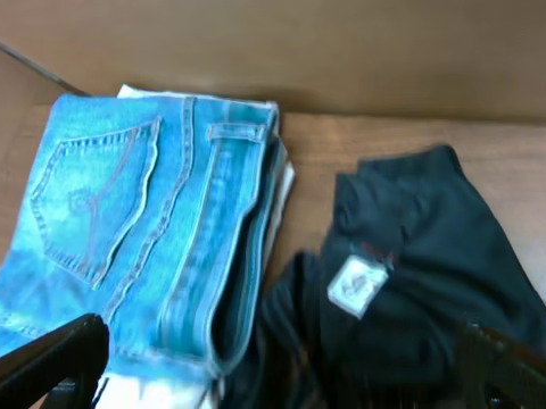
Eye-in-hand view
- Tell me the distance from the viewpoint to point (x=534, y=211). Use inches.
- roughly 9.5 inches
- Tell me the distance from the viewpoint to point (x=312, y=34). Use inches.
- roughly 9.7 inches
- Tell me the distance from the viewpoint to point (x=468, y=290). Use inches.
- roughly 9.3 inches
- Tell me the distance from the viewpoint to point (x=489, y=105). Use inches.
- roughly 10.1 inches
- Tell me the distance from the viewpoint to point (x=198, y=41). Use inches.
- roughly 11.7 inches
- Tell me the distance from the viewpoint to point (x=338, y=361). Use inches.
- roughly 9.6 inches
